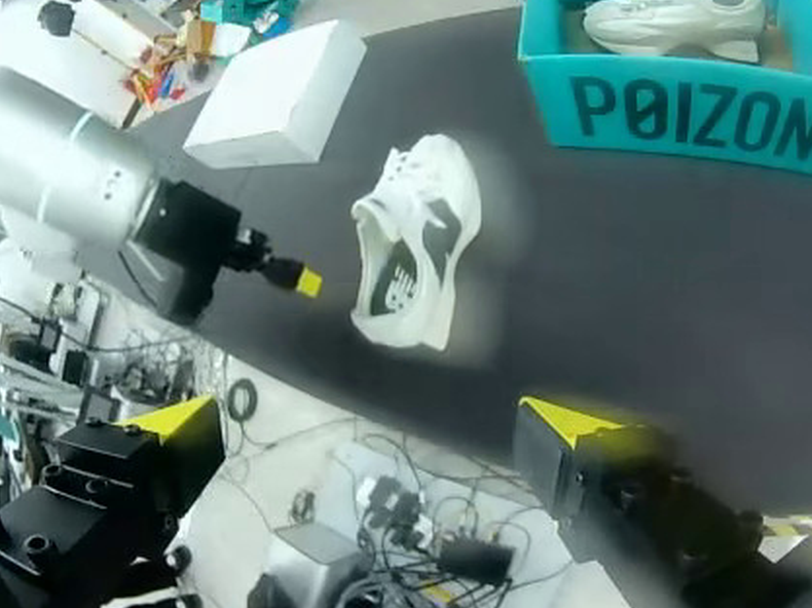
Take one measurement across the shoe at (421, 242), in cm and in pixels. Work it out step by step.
Physical size ~ 13.6 cm
Opposite edges: (359, 242), (470, 242)
Size in the image = 470 - 359 = 111 px
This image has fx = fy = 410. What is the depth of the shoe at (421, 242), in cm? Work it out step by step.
Distance from the camera = focal length * physical size / size in the image = 410 * 13.6 / 111 = 50.2 cm
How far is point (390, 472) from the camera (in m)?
1.12
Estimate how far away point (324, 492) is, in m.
1.21
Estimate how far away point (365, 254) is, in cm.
48.5
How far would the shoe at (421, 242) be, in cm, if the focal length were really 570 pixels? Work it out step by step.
Distance from the camera = focal length * physical size / size in the image = 570 * 13.6 / 111 = 69.8 cm
